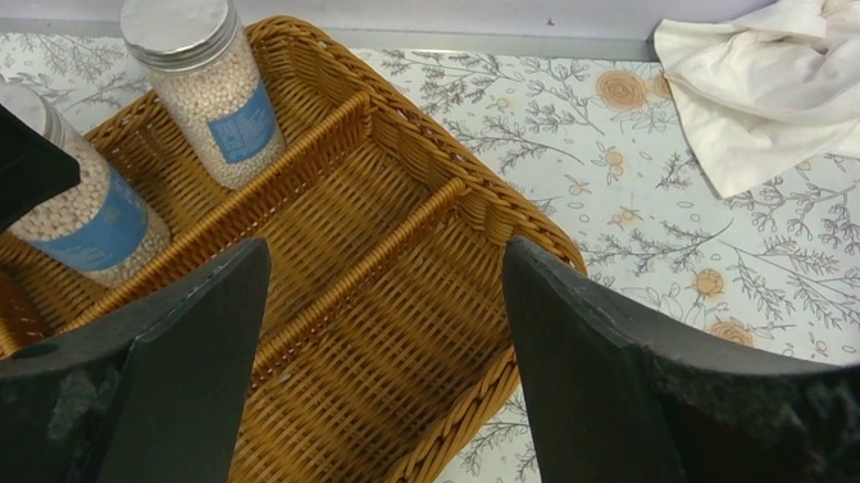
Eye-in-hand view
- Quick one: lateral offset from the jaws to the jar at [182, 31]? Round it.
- left 4 in
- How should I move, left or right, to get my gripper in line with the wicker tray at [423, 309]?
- right
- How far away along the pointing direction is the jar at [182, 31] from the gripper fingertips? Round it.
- approximately 6 in
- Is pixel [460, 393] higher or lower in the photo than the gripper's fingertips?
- lower
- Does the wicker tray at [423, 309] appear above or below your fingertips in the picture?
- below
